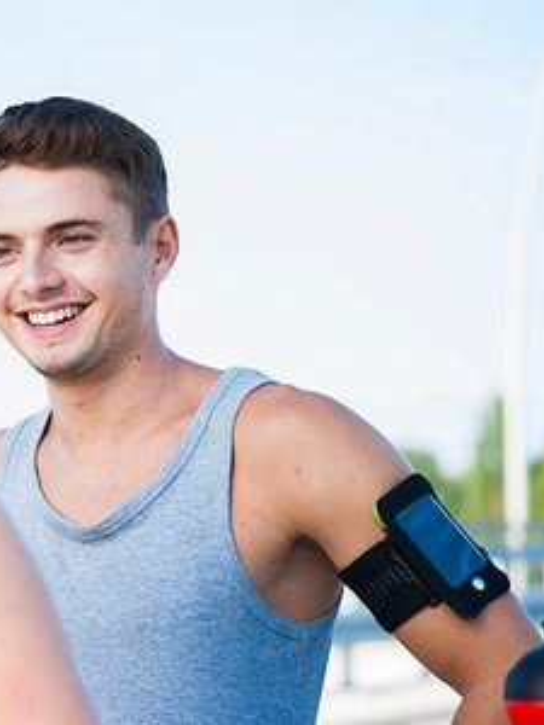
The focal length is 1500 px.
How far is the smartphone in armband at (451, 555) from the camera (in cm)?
274.6
